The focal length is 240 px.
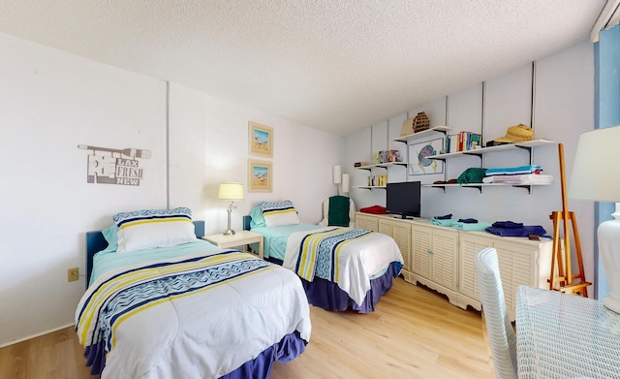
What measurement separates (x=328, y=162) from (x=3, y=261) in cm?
425

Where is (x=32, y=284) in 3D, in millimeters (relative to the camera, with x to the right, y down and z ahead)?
(-2355, 806, 2035)

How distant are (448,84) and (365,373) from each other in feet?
9.99

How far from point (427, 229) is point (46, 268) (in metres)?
3.82

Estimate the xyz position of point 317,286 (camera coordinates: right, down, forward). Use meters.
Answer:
(0.08, 1.04, 2.57)

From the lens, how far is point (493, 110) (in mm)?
2717

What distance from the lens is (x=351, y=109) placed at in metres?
3.60

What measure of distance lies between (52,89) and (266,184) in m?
2.48

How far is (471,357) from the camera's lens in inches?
69.6

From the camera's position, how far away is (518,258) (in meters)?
2.05

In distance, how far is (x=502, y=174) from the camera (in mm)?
2420

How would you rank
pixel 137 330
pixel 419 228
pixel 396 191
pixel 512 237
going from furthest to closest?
pixel 396 191
pixel 419 228
pixel 512 237
pixel 137 330

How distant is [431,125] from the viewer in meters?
3.43

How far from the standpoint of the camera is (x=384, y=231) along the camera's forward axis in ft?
11.6

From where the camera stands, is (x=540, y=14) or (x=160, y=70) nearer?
(x=540, y=14)

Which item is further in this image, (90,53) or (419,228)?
(419,228)

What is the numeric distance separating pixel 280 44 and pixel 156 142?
5.86 ft

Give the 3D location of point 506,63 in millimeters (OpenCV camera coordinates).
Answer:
(1946, -1249, 2379)

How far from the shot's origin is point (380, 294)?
2.57 meters

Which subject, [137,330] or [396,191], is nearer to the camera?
[137,330]

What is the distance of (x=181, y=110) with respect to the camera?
9.45ft

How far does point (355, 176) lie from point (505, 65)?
283cm

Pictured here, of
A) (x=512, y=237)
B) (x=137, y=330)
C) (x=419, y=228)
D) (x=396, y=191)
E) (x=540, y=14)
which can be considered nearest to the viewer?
(x=137, y=330)
